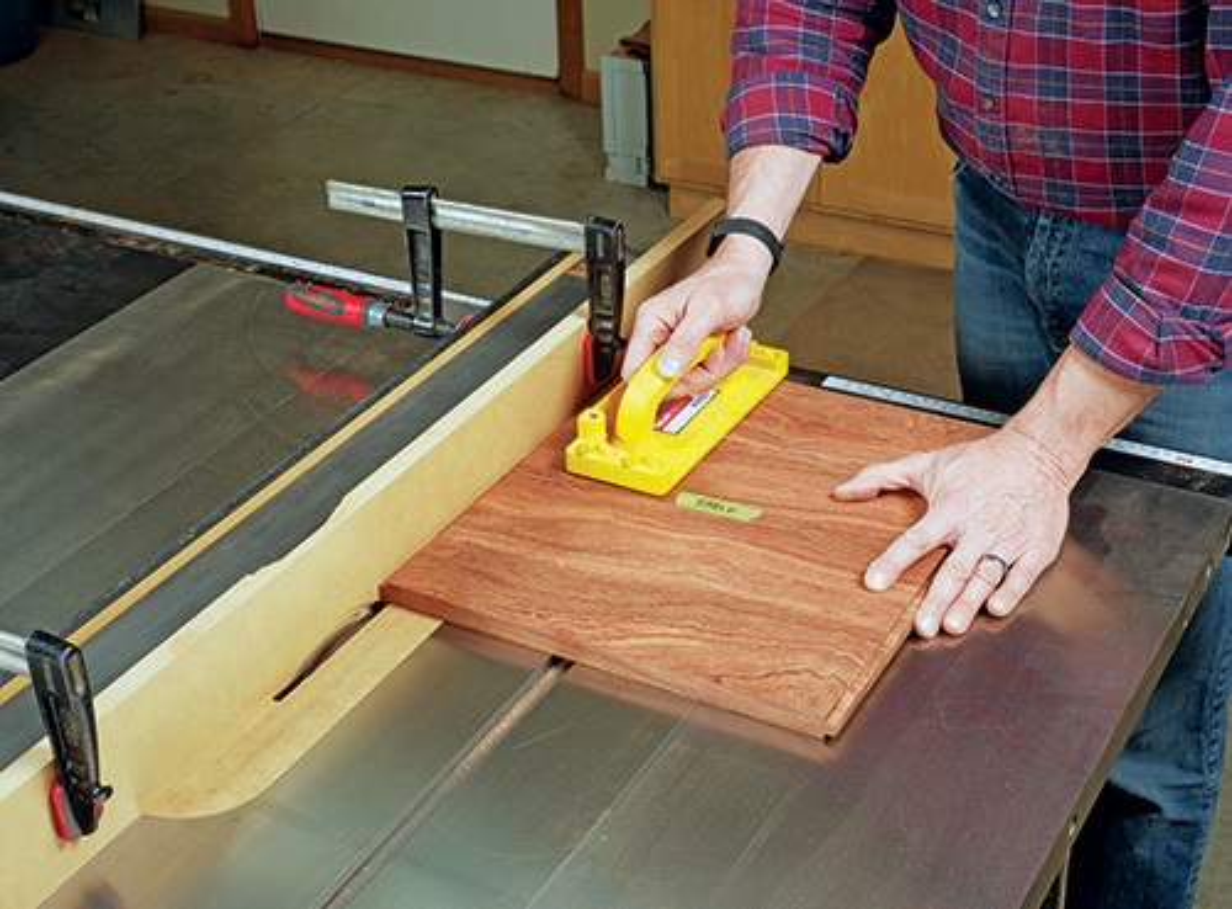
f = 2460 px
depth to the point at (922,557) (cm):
165
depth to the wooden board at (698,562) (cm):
165
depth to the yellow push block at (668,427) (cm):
177
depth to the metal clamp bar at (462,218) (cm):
185
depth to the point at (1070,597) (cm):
163
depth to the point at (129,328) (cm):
204
